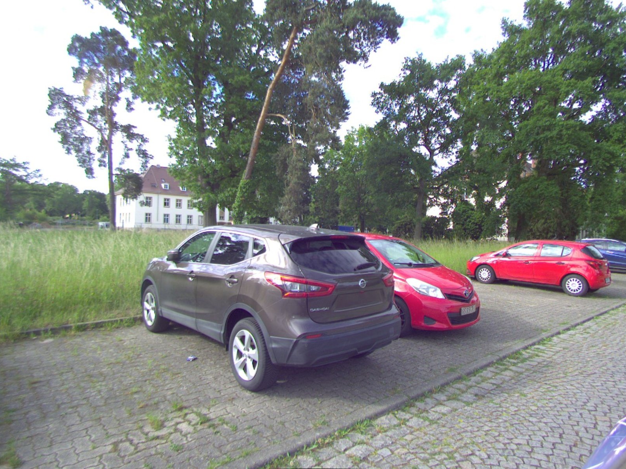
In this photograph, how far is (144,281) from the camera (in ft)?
19.7

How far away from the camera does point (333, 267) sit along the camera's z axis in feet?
12.2

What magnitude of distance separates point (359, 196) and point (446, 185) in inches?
829

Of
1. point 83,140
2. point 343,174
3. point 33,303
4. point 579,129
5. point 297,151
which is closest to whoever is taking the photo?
point 33,303

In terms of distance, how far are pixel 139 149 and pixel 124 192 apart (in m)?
5.10

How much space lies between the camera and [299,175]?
2623 centimetres

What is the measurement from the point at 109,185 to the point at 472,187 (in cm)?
3683

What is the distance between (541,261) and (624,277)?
7.60m

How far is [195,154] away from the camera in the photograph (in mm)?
30555

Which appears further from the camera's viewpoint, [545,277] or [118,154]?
[118,154]

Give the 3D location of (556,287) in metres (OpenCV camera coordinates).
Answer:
(7.40, 1.57, 11.74)

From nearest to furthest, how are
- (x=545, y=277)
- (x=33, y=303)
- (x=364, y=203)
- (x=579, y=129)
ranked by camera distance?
1. (x=33, y=303)
2. (x=545, y=277)
3. (x=579, y=129)
4. (x=364, y=203)

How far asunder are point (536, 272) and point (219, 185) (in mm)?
28416

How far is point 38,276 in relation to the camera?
6932 millimetres

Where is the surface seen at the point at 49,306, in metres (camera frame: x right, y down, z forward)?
(-4.00, 1.05, 5.96)

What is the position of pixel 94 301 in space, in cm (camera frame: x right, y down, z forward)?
(-364, 107, 653)

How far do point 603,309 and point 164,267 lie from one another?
8.97 metres

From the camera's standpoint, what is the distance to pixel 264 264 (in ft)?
12.5

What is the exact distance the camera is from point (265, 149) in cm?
3038

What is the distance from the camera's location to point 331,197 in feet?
190

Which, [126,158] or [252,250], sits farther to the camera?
[126,158]

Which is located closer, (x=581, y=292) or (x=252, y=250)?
(x=252, y=250)

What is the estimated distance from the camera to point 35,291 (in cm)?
605
